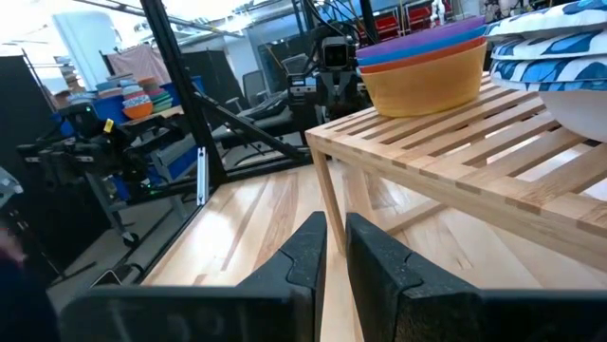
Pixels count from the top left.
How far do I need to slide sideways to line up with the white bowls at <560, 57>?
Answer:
Right by 3.4 in
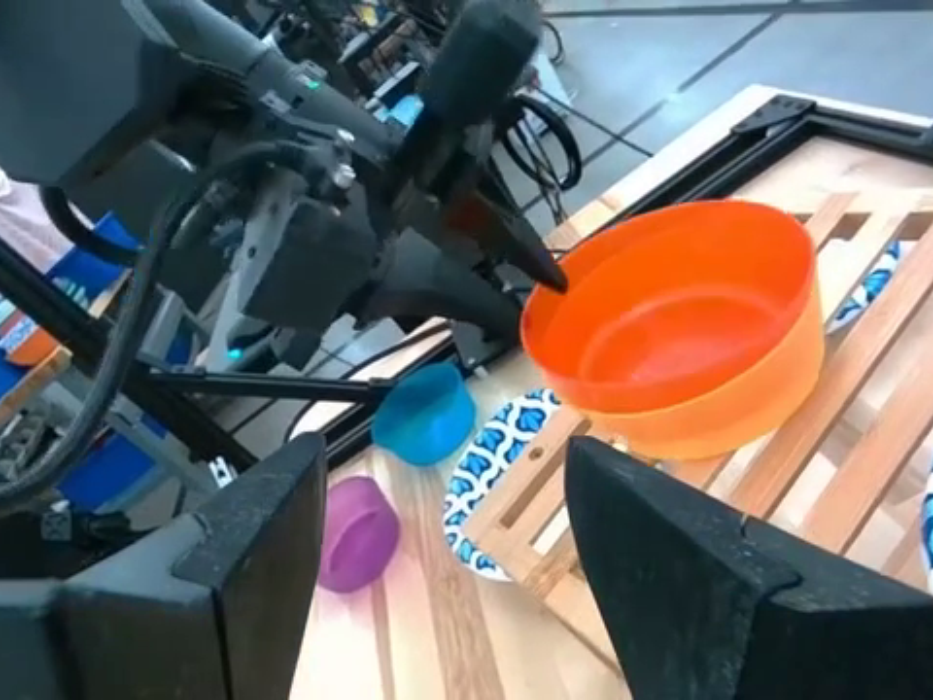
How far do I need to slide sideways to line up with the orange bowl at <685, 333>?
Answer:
Right by 5.0 in
